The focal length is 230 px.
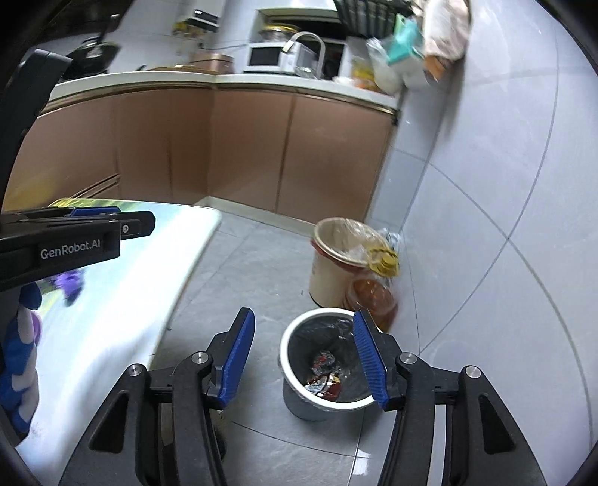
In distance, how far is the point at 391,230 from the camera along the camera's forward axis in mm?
924

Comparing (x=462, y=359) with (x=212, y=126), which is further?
(x=212, y=126)

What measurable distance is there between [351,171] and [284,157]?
0.326 m

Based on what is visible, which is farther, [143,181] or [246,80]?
[246,80]

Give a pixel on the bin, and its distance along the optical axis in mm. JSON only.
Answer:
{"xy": [321, 359], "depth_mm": 596}

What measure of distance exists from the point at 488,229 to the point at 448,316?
0.180m

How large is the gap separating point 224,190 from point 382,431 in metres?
1.324

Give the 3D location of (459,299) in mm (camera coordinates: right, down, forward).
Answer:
(286, 81, 347)

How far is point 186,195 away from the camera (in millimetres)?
1091

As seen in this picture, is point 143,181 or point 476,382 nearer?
point 476,382

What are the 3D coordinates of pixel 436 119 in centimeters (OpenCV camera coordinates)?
(47.8, -48.9, 62.2)

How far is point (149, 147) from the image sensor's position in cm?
71.6

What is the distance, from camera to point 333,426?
20.61 inches

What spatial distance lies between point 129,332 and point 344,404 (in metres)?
0.364

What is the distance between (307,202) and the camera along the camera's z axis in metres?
1.153

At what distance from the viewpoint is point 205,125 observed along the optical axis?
3.280 feet

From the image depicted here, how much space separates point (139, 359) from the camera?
17.3 centimetres

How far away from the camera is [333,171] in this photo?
1027 mm
